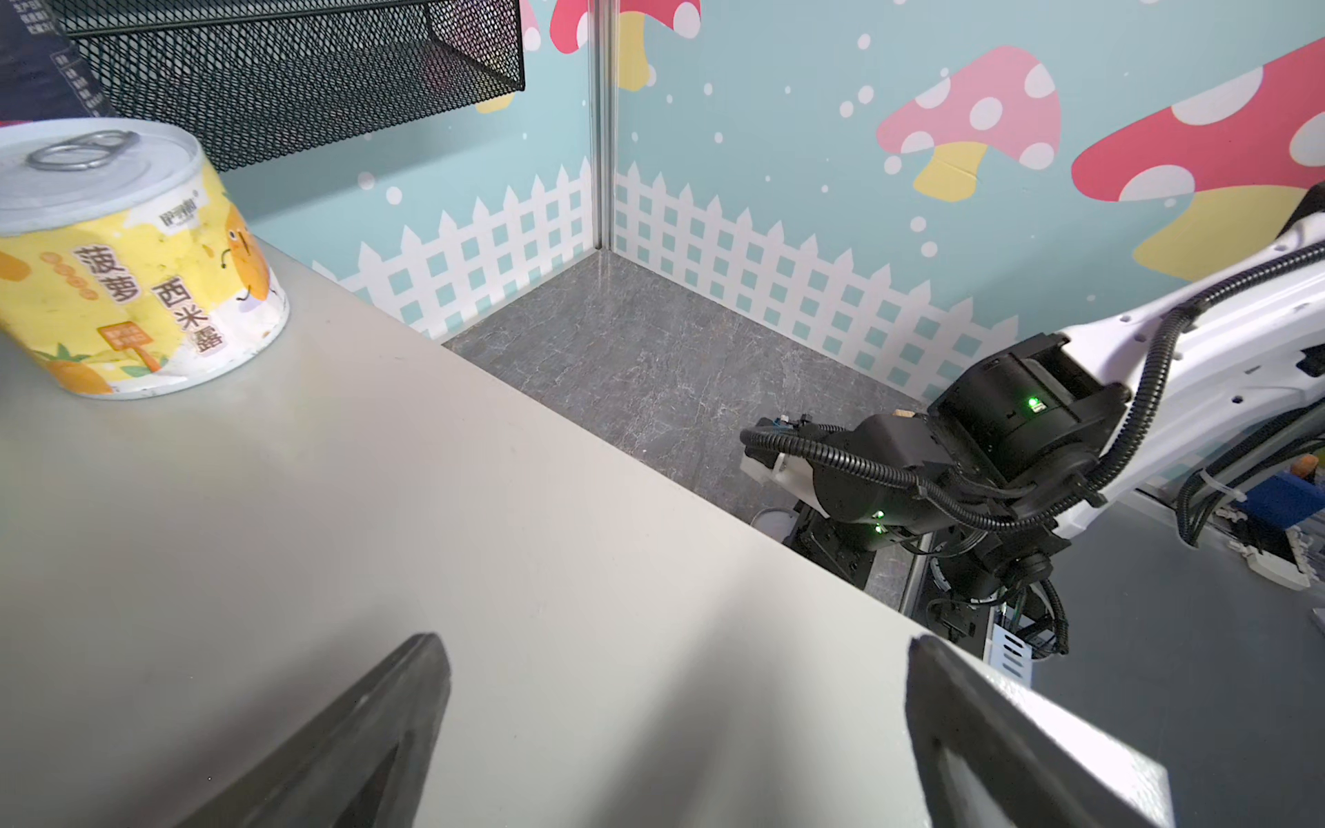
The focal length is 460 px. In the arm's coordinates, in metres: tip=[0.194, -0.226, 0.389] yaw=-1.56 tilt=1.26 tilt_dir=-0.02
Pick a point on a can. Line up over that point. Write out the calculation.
Can: at (145, 303)
Going straight down, the gripper lands at: (656, 714)
Error right in the image ≈ -0.171 m
Error up in the image ≈ 0.098 m
Image right, in the arm's axes = (cos(yaw), sin(yaw)) = (cos(-1.56), sin(-1.56)) = (0.011, -1.000)
Image up, in the arm's axes = (-sin(yaw), cos(yaw)) = (1.000, 0.011)
Move = error right × image right + error up × image up = -0.171 × (0.011, -1.000) + 0.098 × (1.000, 0.011) = (0.096, 0.172) m
Target = tip + move = (0.194, -0.226) + (0.096, 0.172) = (0.290, -0.054) m
Length of the move = √(0.096² + 0.172²) = 0.197 m
Already lined up (within 0.02 m)? 0.197 ≥ 0.02, so no
